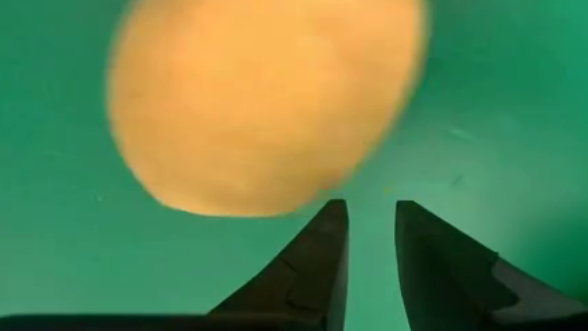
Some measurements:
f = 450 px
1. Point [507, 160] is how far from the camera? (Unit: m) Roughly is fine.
Roughly 0.14 meters
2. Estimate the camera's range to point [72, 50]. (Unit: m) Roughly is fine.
Roughly 0.14 meters
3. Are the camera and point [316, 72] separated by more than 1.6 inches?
Yep
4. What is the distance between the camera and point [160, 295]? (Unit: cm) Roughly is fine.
Roughly 18 centimeters
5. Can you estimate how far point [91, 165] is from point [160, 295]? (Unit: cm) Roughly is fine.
Roughly 6 centimeters
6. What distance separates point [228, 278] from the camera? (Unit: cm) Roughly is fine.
Roughly 17 centimeters
